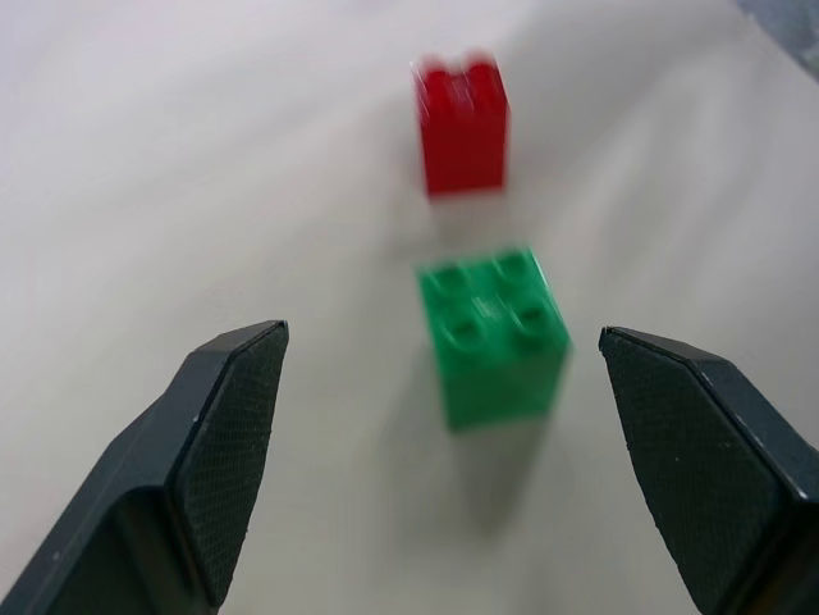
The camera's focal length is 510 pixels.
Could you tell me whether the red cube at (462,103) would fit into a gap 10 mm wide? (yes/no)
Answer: no
